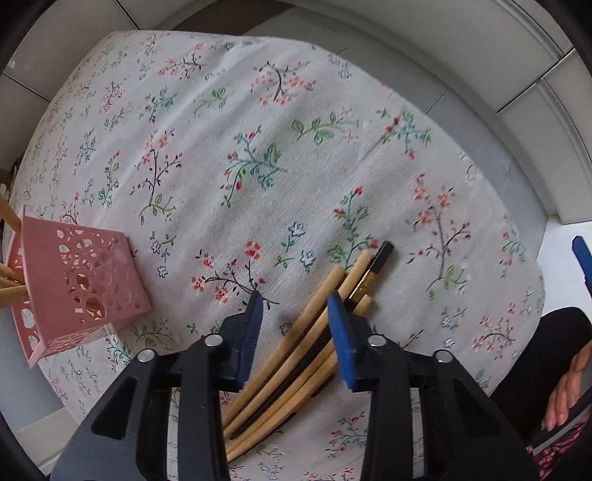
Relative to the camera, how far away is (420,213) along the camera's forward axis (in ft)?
0.406

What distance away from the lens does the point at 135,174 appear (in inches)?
5.59

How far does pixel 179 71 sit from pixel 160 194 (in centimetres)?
12.3

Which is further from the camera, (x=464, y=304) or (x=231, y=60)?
(x=231, y=60)

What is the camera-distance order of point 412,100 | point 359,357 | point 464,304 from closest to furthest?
point 359,357, point 464,304, point 412,100

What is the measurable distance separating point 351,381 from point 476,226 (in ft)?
0.428

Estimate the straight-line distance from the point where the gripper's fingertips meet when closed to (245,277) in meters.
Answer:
0.033

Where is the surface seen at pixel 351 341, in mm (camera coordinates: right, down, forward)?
(21, 38, 81)

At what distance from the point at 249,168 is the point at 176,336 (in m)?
0.123

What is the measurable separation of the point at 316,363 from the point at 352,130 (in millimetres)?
144

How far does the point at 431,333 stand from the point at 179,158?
20.7 cm

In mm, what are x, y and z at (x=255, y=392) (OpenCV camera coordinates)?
(-26, 96, 122)

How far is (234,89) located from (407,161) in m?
0.133

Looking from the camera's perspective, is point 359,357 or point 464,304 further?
point 464,304

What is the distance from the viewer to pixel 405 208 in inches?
4.91

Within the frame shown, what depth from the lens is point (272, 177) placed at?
0.433 ft

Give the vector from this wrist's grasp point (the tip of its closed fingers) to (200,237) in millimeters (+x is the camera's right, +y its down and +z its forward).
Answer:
(-60, -38, 4)

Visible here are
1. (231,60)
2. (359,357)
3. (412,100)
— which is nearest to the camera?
(359,357)

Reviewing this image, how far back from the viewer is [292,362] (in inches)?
4.76

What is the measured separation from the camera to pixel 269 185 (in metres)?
0.132

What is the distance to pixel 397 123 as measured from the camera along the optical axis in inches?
4.98

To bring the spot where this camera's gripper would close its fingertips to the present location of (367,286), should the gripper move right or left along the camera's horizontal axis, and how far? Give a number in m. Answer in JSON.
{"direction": "right", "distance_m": 0.040}

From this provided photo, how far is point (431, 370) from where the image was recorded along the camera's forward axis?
66mm

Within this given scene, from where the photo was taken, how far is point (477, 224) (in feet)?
0.392

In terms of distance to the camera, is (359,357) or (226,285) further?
(226,285)

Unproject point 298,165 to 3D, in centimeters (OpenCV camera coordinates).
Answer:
(0.1, -4.6, 13.1)

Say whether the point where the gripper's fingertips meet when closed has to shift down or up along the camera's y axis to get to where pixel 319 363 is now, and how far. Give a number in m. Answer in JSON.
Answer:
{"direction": "down", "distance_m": 0.036}
